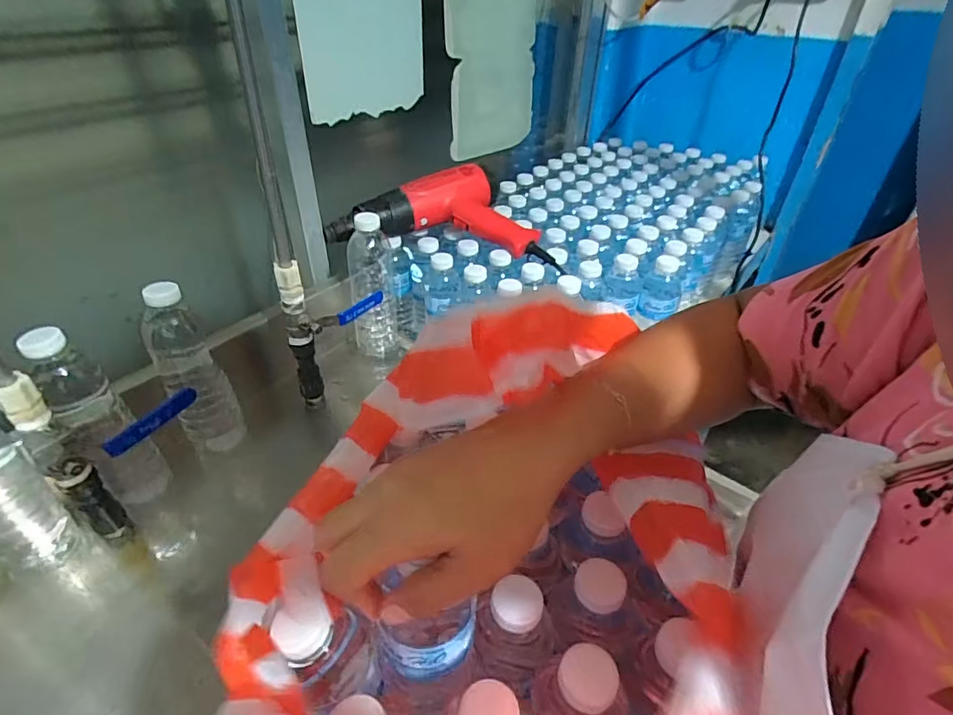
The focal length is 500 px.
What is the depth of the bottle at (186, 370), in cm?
54.5
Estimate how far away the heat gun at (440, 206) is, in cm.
74.1
